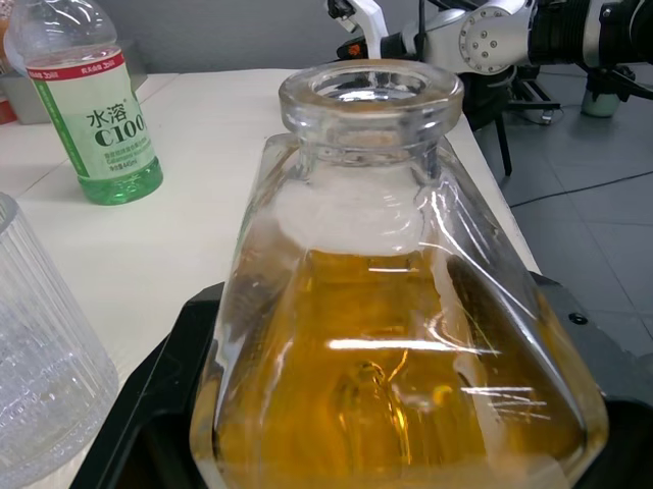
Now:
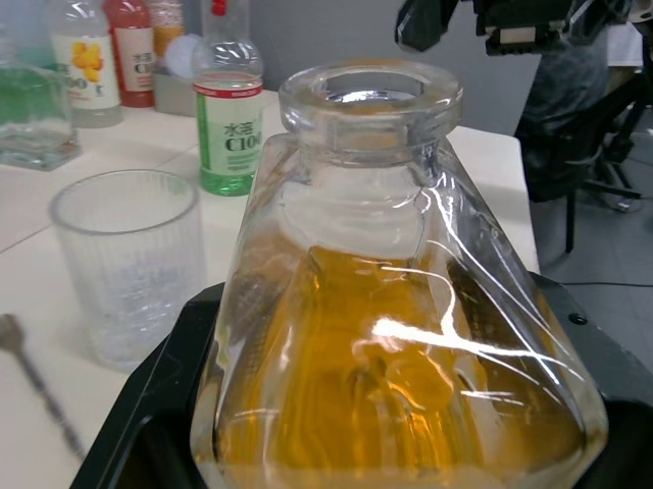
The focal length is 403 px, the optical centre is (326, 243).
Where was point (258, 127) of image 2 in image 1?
[134, 109]
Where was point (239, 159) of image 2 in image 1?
[121, 154]
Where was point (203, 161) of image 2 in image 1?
[77, 168]
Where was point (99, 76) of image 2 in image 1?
out of view
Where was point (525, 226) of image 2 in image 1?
[476, 152]
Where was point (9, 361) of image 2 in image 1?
out of view
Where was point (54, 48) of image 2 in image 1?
out of view
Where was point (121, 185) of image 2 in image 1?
out of view
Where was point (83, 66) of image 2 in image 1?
out of view
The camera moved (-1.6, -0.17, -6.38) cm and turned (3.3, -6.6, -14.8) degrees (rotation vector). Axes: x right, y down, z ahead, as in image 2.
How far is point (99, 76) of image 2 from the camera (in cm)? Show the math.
Match in image 1: out of view, so can't triangulate
Estimated depth ~ 47.3 cm
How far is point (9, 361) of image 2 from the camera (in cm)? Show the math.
Match in image 1: out of view, so can't triangulate
Estimated depth ~ 22.1 cm
